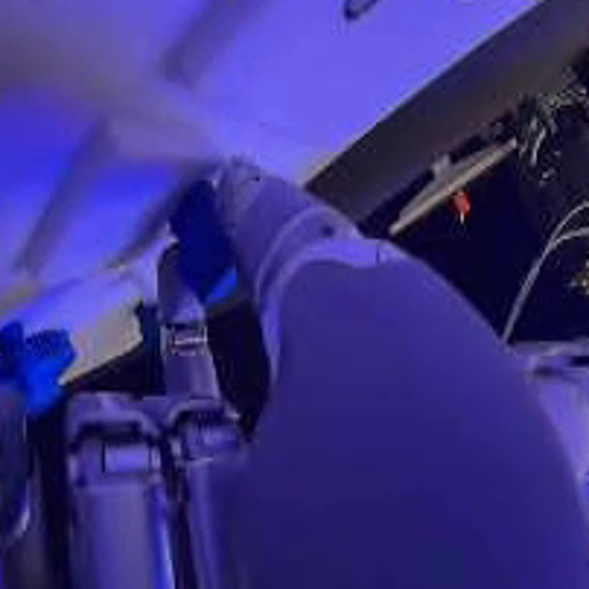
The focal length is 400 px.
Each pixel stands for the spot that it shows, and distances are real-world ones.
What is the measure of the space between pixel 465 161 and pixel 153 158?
1.527m

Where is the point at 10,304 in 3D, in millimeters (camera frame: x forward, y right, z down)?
(114, -97, 0)

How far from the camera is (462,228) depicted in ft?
7.036

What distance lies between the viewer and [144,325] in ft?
0.747

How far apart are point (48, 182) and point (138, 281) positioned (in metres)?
0.113

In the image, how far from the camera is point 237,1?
74 mm

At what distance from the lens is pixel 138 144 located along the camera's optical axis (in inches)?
3.66

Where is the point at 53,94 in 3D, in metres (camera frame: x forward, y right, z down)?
(0.065, -0.046, -0.033)

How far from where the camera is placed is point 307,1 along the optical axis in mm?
81

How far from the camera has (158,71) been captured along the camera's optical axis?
80mm

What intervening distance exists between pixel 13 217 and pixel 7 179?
0.54 inches

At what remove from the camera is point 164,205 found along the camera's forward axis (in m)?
0.127

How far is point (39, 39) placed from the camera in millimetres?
53

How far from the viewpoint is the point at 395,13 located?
0.106 m

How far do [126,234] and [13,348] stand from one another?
0.060m

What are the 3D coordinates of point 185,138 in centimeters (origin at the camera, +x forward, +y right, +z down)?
(10.7, -3.1, -3.6)

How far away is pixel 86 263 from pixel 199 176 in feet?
0.145

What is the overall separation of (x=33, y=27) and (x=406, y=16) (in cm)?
10.4
